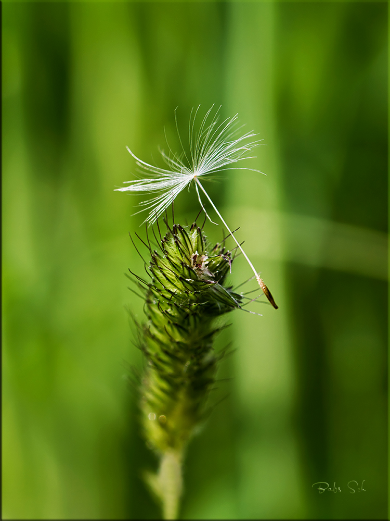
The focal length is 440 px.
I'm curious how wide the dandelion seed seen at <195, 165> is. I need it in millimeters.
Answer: 13 millimeters
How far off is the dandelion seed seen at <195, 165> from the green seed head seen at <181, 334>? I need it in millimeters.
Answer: 16 millimeters
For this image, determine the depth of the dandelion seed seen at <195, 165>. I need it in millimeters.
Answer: 43 millimeters
